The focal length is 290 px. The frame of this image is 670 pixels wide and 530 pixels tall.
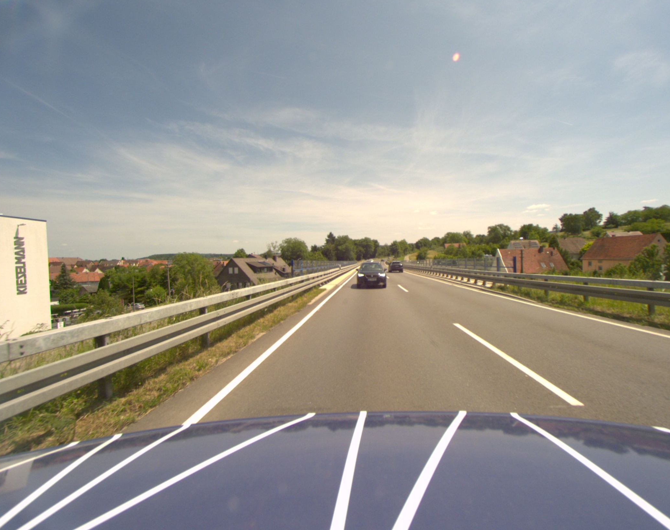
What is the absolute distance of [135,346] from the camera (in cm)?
448

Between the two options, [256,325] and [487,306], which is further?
[487,306]

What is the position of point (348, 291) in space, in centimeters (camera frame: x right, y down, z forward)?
(83, 147, 1614)

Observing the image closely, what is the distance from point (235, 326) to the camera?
6.17 meters

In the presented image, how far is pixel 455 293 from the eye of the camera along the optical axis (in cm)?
1422

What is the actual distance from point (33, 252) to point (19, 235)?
2.37m

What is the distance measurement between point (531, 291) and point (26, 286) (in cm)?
5390

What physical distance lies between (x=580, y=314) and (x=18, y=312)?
5475 centimetres

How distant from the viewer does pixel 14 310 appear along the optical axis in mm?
38916

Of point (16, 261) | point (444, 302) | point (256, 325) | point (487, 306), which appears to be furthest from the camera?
point (16, 261)

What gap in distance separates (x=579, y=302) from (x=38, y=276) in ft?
183

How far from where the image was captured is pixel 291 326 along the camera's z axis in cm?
791

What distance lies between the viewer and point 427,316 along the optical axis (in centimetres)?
857

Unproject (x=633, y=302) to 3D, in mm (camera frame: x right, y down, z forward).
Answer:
(7354, 914, 6510)

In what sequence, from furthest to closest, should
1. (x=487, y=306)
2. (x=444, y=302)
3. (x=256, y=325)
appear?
(x=444, y=302) > (x=487, y=306) > (x=256, y=325)

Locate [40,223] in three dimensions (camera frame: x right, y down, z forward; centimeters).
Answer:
(-3748, -526, 4188)

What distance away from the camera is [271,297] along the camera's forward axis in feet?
30.3

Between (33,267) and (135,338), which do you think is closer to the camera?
(135,338)

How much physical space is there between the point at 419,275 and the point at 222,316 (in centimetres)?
2695

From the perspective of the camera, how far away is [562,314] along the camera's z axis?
8.22m

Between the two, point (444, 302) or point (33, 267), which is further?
point (33, 267)

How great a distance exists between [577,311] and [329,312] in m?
7.69

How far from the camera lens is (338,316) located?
9.02 meters
